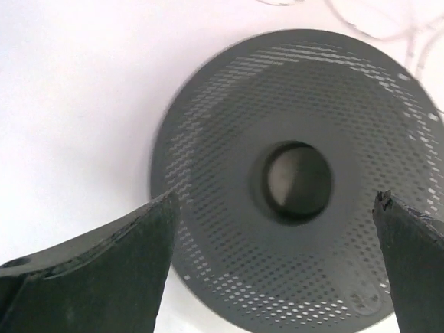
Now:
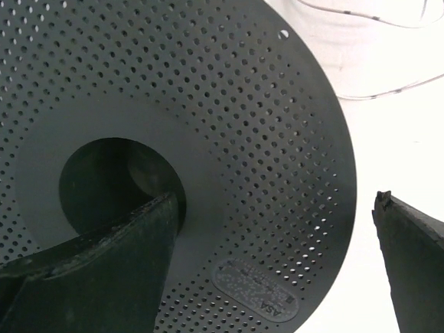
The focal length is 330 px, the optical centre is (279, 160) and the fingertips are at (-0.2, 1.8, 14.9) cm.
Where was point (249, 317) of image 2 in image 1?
[339, 301]
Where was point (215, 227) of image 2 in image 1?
[343, 221]
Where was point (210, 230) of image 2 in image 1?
[339, 222]
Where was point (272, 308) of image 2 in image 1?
[358, 300]
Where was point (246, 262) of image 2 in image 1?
[355, 255]
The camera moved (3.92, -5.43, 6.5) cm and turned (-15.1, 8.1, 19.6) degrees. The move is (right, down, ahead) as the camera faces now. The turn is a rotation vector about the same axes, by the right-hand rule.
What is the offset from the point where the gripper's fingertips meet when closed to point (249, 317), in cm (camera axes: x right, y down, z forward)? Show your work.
Same point in image 1: (339, 301)
Lens distortion: small
Without the rotation = (339, 301) rotated by (15.1, -8.1, -19.6) degrees = (316, 188)
Disparity in y = 188 - 317 = -129 px
Pixels from centre = 188 - 160 = 28 px
Depth = (focal length * move down - pixels from centre * move ahead) / disparity = (330 * (-5.43) - 28 * 6.5) / (-129) = (-1791.9 - 182) / (-129) = -1973.9 / (-129) = 15.3 cm
Right of the camera = (x - centre x) * depth / focal length = (249 - 279) * 15.3 / 330 = -1.4 cm
Down from the camera = (y - centre y) * depth / focal length = (317 - 160) * 15.3 / 330 = 7.3 cm
Offset = (right, down, depth) - fingertips = (-1.4, 7.3, 15.3) - (-0.2, 1.8, 14.9) = (-1.2, 5.5, 0.4) cm
Between the fingers? no
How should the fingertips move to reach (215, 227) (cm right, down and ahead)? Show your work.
Same point in image 1: (343, 221)
Lens distortion: small
Without the rotation = (343, 221) rotated by (15.1, -8.1, -19.6) degrees = (298, 118)
Disparity in y = 118 - 227 = -109 px
Pixels from centre = 118 - 160 = -42 px
Depth = (focal length * move down - pixels from centre * move ahead) / disparity = (330 * (-5.43) - (-42) * 6.5) / (-109) = (-1791.9 - (-273)) / (-109) = -1518.9 / (-109) = 13.9 cm
Right of the camera = (x - centre x) * depth / focal length = (215 - 279) * 13.9 / 330 = -2.7 cm
Down from the camera = (y - centre y) * depth / focal length = (227 - 160) * 13.9 / 330 = 2.8 cm
Offset = (right, down, depth) - fingertips = (-2.7, 2.8, 13.9) - (-0.2, 1.8, 14.9) = (-2.5, 1.0, -1.0) cm
Between the fingers? maybe
